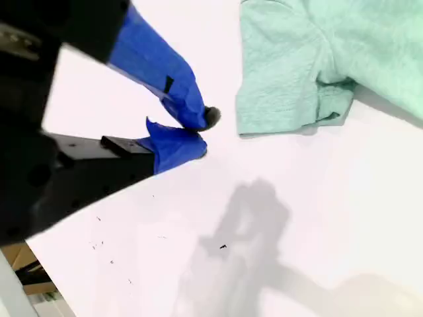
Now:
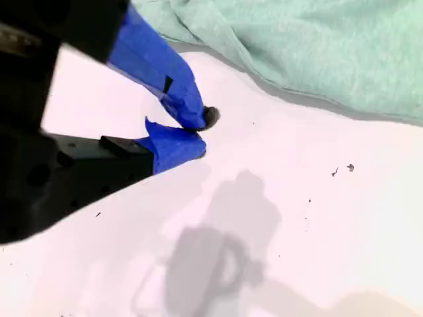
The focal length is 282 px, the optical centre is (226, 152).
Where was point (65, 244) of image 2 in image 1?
[216, 268]
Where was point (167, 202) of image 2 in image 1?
[372, 265]
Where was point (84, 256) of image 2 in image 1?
[242, 293]
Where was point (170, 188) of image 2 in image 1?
[378, 245]
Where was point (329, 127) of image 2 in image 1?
out of view
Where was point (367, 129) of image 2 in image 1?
out of view
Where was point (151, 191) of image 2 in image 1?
[343, 241]
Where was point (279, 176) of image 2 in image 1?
out of view
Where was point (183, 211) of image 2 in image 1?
[403, 289]
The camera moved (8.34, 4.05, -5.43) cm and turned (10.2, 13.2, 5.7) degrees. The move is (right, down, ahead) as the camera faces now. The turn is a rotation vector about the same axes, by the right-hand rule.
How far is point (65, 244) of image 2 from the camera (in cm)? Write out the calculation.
Same point in image 1: (216, 268)
Lens distortion: too large to triangulate
Estimated depth ≈ 21.7 cm
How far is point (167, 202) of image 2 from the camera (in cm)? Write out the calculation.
Same point in image 1: (372, 265)
Lens distortion: too large to triangulate
Estimated depth ≈ 19.2 cm
